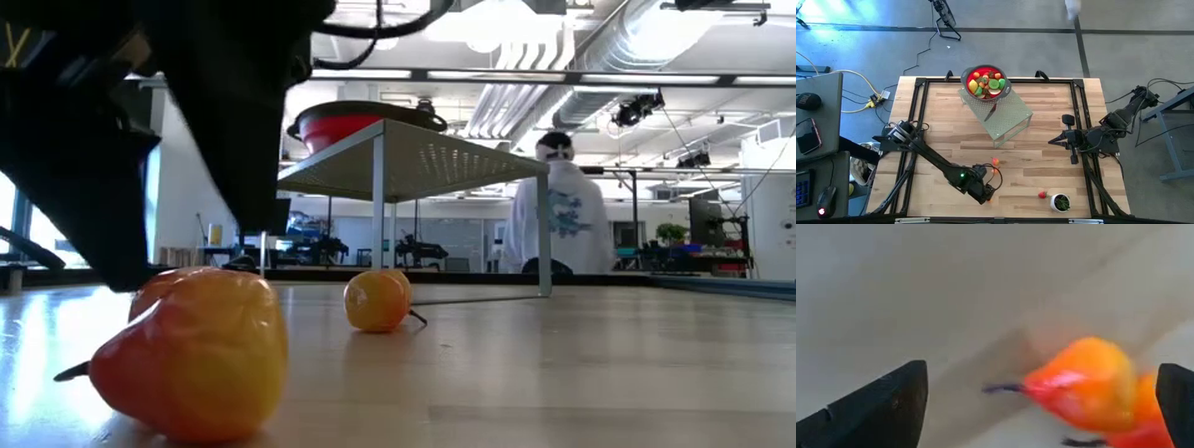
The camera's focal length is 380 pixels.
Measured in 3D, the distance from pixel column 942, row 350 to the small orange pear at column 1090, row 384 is 5 centimetres.
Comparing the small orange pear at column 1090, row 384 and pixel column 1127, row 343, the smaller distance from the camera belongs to the small orange pear at column 1090, row 384.
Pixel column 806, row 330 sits 12 centimetres from the camera.
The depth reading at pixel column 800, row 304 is 12 centimetres.
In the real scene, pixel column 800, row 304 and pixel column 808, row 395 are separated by 3 centimetres, point to point.
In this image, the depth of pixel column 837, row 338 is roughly 12 centimetres.
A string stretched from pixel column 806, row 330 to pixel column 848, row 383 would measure 2 centimetres.
